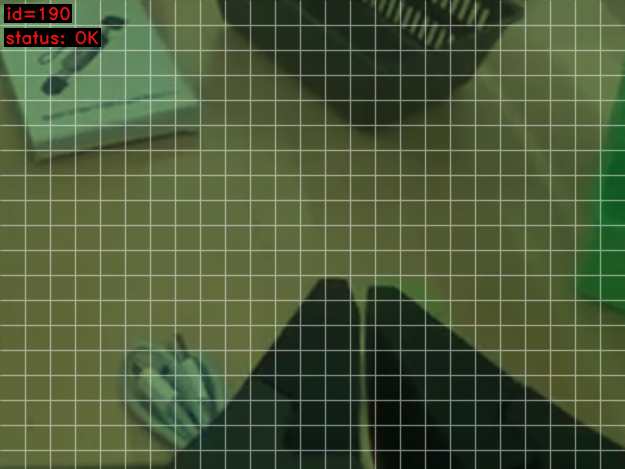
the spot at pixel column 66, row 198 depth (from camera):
35.8 centimetres
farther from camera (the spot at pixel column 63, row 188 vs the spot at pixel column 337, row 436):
the spot at pixel column 63, row 188
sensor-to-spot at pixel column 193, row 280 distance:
33.8 centimetres
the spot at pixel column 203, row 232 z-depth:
35.7 centimetres
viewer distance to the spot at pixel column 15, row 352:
30.1 centimetres
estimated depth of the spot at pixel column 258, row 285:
34.2 centimetres
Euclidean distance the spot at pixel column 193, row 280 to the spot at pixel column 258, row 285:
2.8 centimetres
